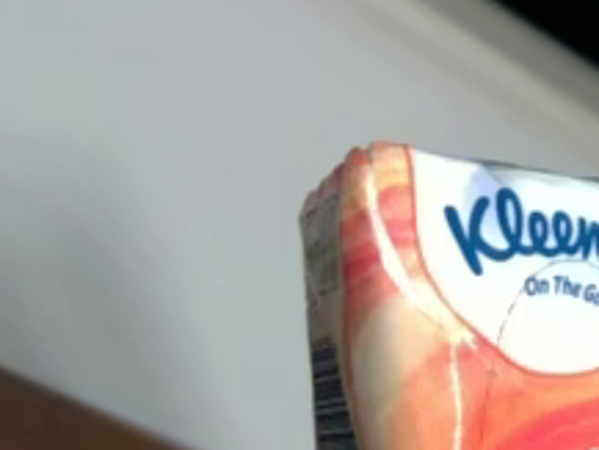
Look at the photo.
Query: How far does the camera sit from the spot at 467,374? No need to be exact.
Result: Roughly 0.09 metres.
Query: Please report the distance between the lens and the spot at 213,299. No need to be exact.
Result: Roughly 0.55 metres from the viewpoint.
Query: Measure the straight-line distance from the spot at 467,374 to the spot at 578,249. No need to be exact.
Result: It comes to 0.02 metres.
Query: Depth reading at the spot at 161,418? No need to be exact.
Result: Estimated at 0.63 metres.
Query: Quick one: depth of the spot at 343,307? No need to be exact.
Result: That's 0.09 metres.
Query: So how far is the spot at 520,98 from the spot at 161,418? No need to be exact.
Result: Looks like 0.33 metres.
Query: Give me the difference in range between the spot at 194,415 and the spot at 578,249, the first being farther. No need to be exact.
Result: That's about 0.52 metres.
